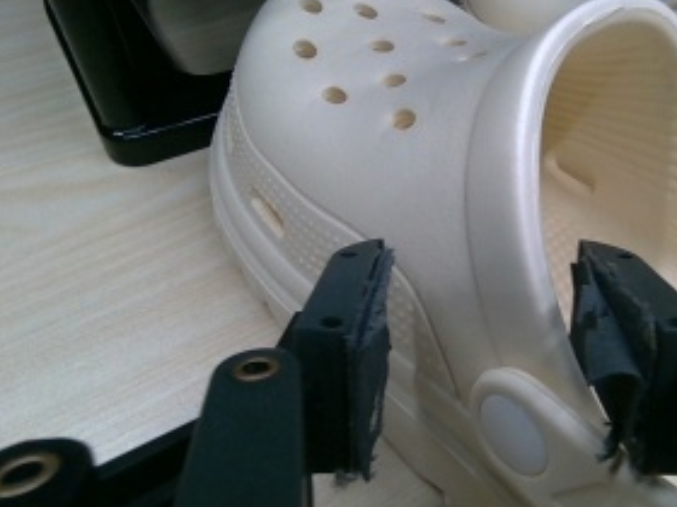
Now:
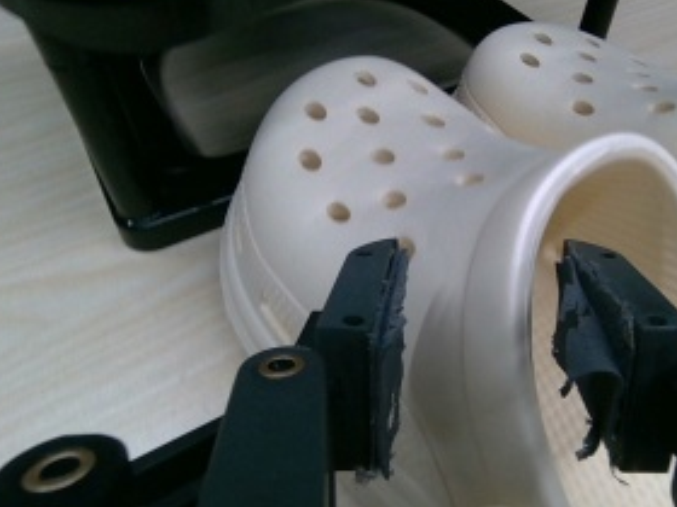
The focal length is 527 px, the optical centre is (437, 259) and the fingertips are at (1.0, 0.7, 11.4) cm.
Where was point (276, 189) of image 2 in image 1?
[270, 76]
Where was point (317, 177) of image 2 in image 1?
[313, 64]
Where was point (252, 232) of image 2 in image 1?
[243, 122]
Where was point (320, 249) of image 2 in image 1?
[316, 129]
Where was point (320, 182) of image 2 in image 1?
[316, 68]
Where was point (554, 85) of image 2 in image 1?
out of view
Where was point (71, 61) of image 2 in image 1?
out of view
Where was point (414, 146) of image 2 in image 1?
[414, 37]
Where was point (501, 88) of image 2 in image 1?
out of view
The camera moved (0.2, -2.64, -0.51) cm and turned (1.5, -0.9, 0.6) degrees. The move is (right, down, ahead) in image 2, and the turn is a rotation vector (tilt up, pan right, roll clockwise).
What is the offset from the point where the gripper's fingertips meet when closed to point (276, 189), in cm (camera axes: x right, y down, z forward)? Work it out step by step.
Same point in image 1: (270, 76)
Lens distortion: small
Corrected for the turn = (270, 76) rotated by (-1.5, 0.9, -0.6) degrees = (279, 94)
Parallax in y = 94 − 189 = -95 px
Pixels from centre = 94 − 259 = -165 px
Depth = (focal length × move down − pixels from centre × move ahead) / parallax = (527 × (-2.64) − (-165) × (-0.51)) / (-95) = (-1391.28 − 84.15) / (-95) = -1475.43 / (-95) = 15.5 cm
Right of the camera = (x − centre x) × depth / focal length = (276 − 437) × 15.5 / 527 = -4.7 cm
Down from the camera = (y − centre y) × depth / focal length = (189 − 259) × 15.5 / 527 = -2.1 cm
Offset = (right, down, depth) − fingertips = (-4.7, -2.1, 15.5) − (1.0, 0.7, 11.4) = (-5.7, -2.8, 4.1) cm
If I closed now, would that point be between the fingertips? no
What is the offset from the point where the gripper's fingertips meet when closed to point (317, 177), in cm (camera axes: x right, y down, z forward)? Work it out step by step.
Same point in image 1: (313, 64)
Lens distortion: small
Corrected for the turn = (313, 64) rotated by (-1.5, 0.9, -0.6) degrees = (321, 81)
Parallax in y = 81 − 177 = -96 px
Pixels from centre = 81 − 259 = -178 px
Depth = (focal length × move down − pixels from centre × move ahead) / parallax = (527 × (-2.64) − (-178) × (-0.51)) / (-96) = (-1391.28 − 90.78) / (-96) = -1482.06 / (-96) = 15.4 cm
Right of the camera = (x − centre x) × depth / focal length = (317 − 437) × 15.4 / 527 = -3.5 cm
Down from the camera = (y − centre y) × depth / focal length = (177 − 259) × 15.4 / 527 = -2.4 cm
Offset = (right, down, depth) − fingertips = (-3.5, -2.4, 15.4) − (1.0, 0.7, 11.4) = (-4.5, -3.1, 4.0) cm
If I closed now, would that point be between the fingertips? no
